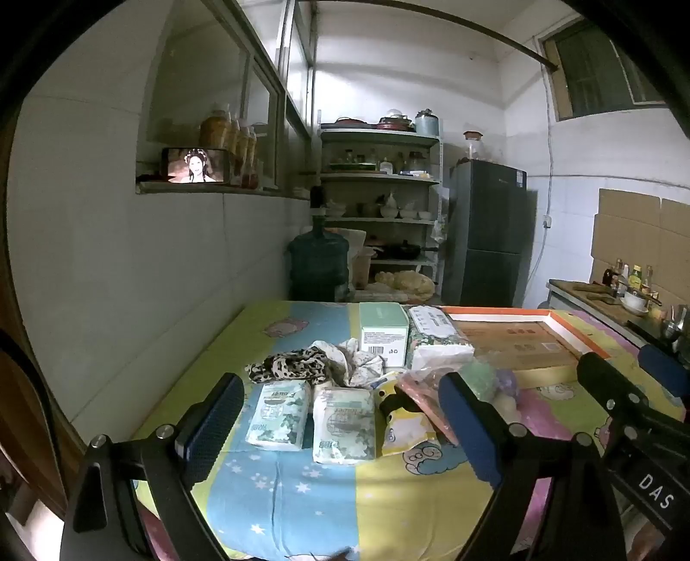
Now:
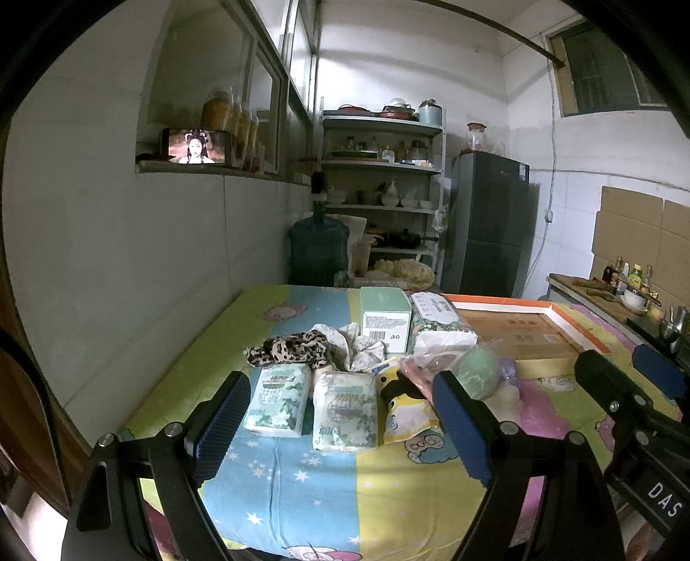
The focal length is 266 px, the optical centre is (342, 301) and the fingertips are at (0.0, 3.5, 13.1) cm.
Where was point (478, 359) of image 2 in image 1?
[475, 371]
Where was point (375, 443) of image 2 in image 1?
[373, 455]
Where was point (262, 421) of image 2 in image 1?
[264, 436]
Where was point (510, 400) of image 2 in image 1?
[508, 411]
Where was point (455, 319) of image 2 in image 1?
[452, 333]
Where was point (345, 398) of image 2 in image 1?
[344, 413]
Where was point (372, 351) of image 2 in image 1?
[371, 366]
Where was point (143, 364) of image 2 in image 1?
[147, 378]
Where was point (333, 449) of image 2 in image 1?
[332, 462]
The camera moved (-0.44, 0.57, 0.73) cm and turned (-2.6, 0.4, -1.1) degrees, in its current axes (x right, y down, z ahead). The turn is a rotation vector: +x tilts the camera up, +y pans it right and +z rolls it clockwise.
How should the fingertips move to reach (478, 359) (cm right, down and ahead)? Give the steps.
In image 1: (475, 371)
Lens distortion: too large to triangulate
Depth by eye ≈ 23.2 cm
Right of the camera ≈ 13.4 cm
Down from the camera ≈ 5.7 cm
From the fingertips = (right, down, depth) - fingertips = (13.4, 5.7, 23.2) - (0.0, 3.5, 13.1) = (13.4, 2.2, 10.1) cm
Would closing now pinch that exact spot? no
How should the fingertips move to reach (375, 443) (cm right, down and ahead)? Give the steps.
In image 1: (373, 455)
Lens distortion: too large to triangulate
Depth by eye ≈ 19.9 cm
Right of the camera ≈ 2.8 cm
Down from the camera ≈ 12.0 cm
From the fingertips = (right, down, depth) - fingertips = (2.8, 12.0, 19.9) - (0.0, 3.5, 13.1) = (2.8, 8.5, 6.8) cm
Would closing now pinch that exact spot? no
